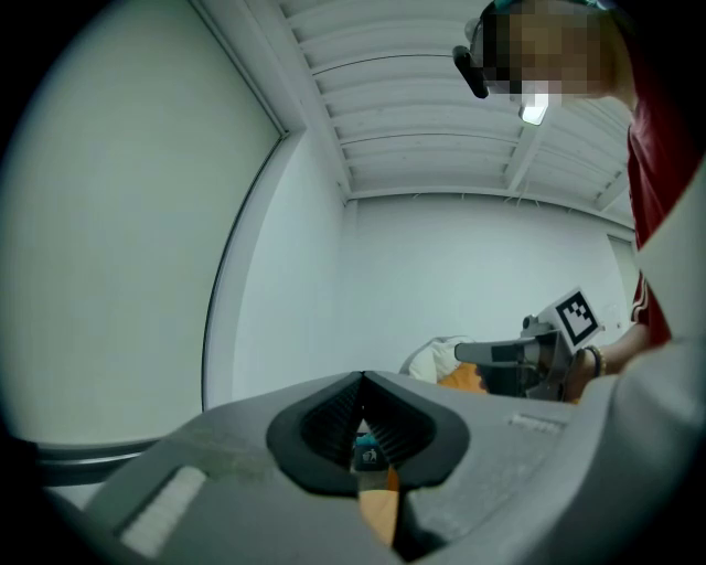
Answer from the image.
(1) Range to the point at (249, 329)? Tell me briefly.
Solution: The point at (249, 329) has a depth from the camera of 64.0 centimeters.
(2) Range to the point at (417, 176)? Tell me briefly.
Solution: The point at (417, 176) has a depth from the camera of 173.4 centimeters.
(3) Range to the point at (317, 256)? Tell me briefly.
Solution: The point at (317, 256) has a depth from the camera of 128.7 centimeters.
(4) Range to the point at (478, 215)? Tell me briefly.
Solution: The point at (478, 215) has a depth from the camera of 162.8 centimeters.
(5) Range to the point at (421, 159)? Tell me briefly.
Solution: The point at (421, 159) has a depth from the camera of 152.6 centimeters.
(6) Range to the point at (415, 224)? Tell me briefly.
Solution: The point at (415, 224) has a depth from the camera of 176.4 centimeters.
